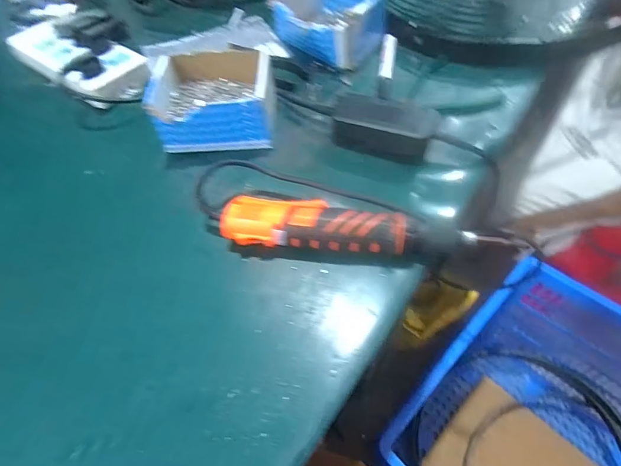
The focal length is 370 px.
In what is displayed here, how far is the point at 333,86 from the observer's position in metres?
0.527

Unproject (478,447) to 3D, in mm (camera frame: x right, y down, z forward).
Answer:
(403, 515, 896)

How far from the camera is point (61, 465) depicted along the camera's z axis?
307 mm

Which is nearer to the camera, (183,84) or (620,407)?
(183,84)

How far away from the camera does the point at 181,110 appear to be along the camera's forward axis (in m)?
0.466

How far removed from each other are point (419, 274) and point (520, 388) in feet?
2.894

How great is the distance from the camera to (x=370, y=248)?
0.356m

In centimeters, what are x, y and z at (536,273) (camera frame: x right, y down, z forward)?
(46.6, 8.3, 77.1)

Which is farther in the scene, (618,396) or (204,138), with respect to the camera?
(618,396)

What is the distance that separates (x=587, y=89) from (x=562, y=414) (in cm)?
77.9

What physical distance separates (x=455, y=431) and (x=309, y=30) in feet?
3.105

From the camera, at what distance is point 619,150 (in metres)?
0.633

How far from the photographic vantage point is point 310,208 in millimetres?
367

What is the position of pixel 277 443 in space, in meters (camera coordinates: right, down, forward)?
(-0.027, 0.168, 0.298)

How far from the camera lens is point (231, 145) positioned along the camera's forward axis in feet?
1.508

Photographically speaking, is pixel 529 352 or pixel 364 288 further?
pixel 529 352

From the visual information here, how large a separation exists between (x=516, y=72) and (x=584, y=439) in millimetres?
924

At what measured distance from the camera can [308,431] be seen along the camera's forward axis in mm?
301

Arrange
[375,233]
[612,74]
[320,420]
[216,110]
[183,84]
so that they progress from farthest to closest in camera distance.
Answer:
[612,74] > [183,84] > [216,110] > [375,233] > [320,420]

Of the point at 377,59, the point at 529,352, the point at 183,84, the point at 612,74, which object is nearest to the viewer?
the point at 183,84

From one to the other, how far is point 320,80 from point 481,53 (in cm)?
23.2

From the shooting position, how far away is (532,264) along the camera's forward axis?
76.6 cm

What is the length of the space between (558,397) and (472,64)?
905mm
